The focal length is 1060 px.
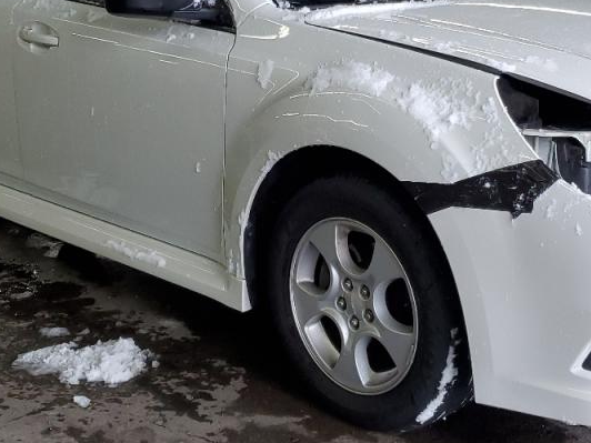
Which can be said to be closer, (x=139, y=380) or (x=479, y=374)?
(x=479, y=374)

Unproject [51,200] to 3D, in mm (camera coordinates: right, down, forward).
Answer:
(-854, -77, 3763)

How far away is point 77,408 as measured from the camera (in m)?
3.16

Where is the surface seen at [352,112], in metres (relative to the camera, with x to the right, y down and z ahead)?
(0.14, -0.27, 2.64)

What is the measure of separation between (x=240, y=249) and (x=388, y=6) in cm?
83

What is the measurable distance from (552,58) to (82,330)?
194cm

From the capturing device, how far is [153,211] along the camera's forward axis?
3.33 m

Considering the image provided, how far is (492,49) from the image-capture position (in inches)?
103

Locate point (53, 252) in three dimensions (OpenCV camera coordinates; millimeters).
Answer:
(-1014, 127, 4527)

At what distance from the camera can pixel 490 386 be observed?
252 centimetres

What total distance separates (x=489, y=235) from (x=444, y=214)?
0.12 metres

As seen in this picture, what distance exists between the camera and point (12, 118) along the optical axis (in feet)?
12.5

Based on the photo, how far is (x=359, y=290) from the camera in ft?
9.15

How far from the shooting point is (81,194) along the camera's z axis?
11.8 feet

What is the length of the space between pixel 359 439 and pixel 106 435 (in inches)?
27.5

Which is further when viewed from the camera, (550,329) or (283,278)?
(283,278)

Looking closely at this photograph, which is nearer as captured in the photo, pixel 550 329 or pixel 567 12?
pixel 550 329

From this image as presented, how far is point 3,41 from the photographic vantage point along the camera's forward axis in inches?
148

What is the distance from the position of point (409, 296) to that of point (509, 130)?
0.55 m

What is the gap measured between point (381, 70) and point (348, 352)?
774mm

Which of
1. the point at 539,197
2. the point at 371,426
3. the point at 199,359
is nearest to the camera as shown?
the point at 539,197

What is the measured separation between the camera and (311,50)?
281cm

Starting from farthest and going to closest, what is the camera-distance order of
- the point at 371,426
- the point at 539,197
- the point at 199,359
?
1. the point at 199,359
2. the point at 371,426
3. the point at 539,197
